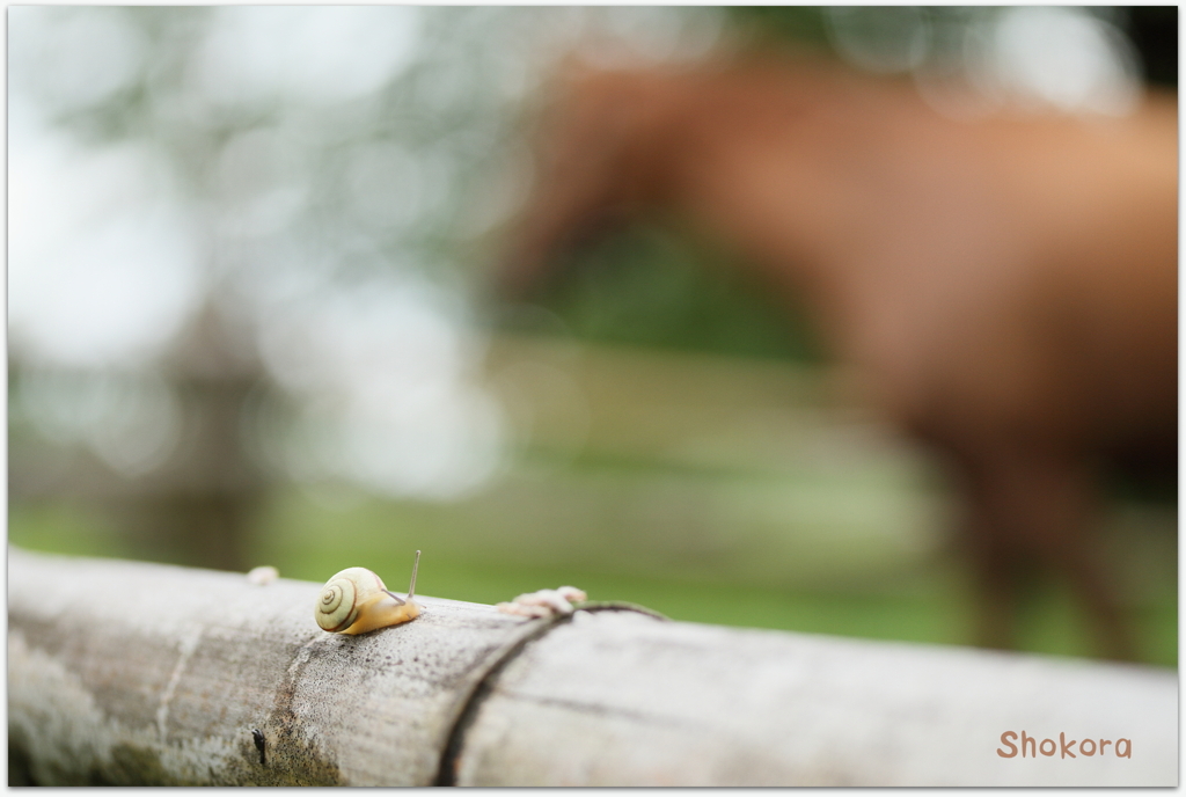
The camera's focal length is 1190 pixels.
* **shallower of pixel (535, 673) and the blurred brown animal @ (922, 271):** pixel (535, 673)
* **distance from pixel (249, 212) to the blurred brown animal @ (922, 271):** 7.3 ft
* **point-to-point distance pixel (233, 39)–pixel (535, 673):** 10.6 ft
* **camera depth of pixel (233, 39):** 12.2 ft
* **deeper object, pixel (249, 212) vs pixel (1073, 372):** pixel (249, 212)
